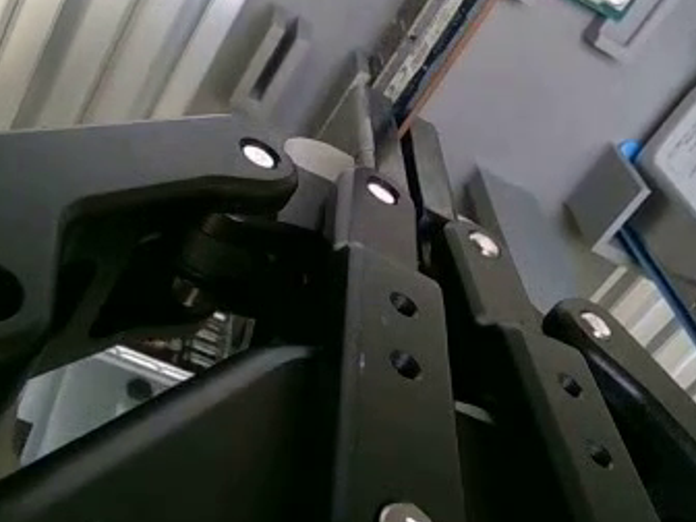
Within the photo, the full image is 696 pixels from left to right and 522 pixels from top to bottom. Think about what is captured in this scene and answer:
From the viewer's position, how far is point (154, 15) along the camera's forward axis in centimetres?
30.3

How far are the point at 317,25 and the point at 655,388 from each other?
226mm

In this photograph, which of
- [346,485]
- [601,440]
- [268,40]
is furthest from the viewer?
[268,40]

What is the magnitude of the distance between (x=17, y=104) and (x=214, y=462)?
28.9 centimetres

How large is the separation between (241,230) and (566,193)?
26.6 cm

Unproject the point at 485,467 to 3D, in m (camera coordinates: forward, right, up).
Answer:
(0.087, 0.014, -0.021)

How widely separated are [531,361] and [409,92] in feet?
0.23

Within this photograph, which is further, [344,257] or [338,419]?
[344,257]

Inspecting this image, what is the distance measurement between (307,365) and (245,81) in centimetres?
23.1

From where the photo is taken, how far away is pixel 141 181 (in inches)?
3.56

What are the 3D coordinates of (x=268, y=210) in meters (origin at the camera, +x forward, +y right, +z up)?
(0.109, -0.011, 0.007)

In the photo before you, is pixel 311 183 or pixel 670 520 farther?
pixel 311 183

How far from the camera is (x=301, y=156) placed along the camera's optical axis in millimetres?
126

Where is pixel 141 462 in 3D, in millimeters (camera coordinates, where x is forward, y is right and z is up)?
(68, -17, -16)

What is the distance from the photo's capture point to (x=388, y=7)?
299 mm

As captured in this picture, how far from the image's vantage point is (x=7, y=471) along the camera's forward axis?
0.07m

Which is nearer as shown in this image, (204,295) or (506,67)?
(204,295)

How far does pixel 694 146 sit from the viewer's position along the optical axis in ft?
1.01

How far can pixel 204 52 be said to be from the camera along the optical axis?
12.26 inches

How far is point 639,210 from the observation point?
1.062 ft

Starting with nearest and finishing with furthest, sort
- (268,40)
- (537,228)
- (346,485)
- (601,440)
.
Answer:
1. (346,485)
2. (601,440)
3. (268,40)
4. (537,228)

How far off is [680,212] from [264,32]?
17.0 centimetres

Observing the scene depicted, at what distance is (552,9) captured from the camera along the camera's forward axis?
0.994 feet
